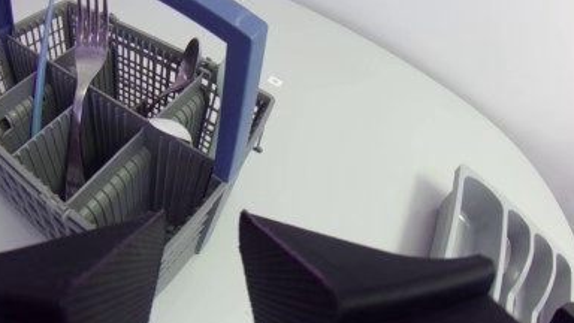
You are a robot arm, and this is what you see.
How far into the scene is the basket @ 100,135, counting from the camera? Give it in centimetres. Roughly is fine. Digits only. 21
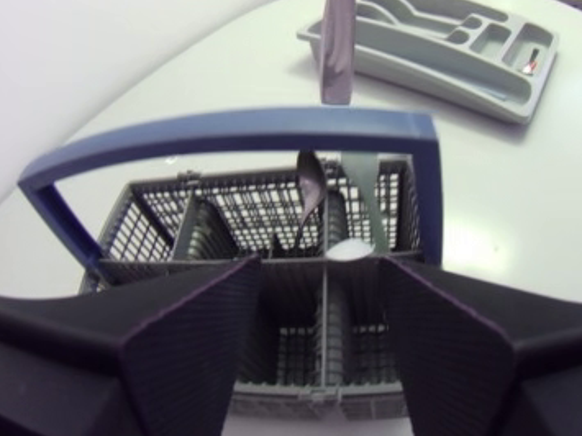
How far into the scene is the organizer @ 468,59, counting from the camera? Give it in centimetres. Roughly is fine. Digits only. 43
